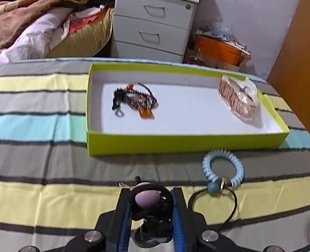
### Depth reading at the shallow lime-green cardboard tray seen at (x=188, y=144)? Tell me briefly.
Close to 23.9 centimeters.

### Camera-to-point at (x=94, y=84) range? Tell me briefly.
Roughly 32.1 centimeters from the viewpoint.

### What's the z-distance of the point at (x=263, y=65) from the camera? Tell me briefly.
Roughly 139.2 centimeters.

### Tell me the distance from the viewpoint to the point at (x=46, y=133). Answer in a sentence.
It's about 23.5 centimeters away.

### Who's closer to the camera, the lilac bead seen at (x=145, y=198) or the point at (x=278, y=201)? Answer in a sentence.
The lilac bead seen at (x=145, y=198) is closer.

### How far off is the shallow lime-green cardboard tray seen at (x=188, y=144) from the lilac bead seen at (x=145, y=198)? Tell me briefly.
roughly 13.6 centimeters

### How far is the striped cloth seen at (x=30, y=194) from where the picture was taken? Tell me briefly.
Looks like 17.6 centimeters.

